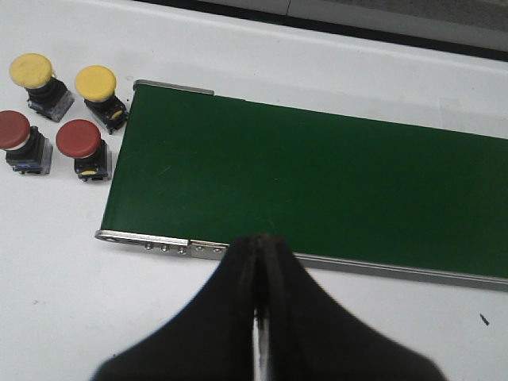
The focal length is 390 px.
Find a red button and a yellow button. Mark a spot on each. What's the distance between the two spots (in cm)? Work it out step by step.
Red button: pixel (78, 138), depth ≈ 35.2 cm
Yellow button: pixel (96, 81), depth ≈ 37.5 cm
Difference across the image ≈ 5.7 cm
Depth difference = 37.5 - 35.2 = 2.3 cm
Distance = sqrt(difference across the image^2 + depth difference^2) = sqrt(5.7^2 + 2.3^2) = 6.1 cm
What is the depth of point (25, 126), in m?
0.35
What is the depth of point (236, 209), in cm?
35.5
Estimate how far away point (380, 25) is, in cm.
52.4
